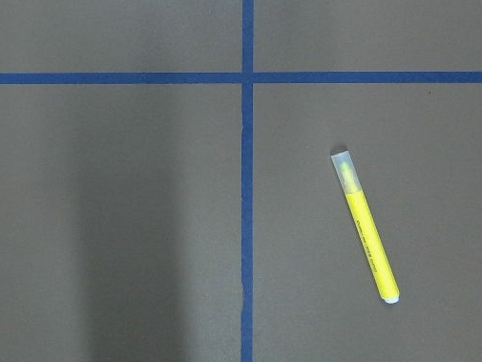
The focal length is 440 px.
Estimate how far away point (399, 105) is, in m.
0.388
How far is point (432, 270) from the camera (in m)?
0.384
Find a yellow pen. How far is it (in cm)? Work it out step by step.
Location: (364, 225)
Edges: (339, 151), (393, 302)
Apparent size = √((393 − 339)² + (302 − 151)²) = 160 px
Actual size ≈ 13.5 cm
Depth = focal length × actual size / apparent size = 440 × 13.5 / 160 = 37.1 cm
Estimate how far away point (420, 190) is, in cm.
38.6
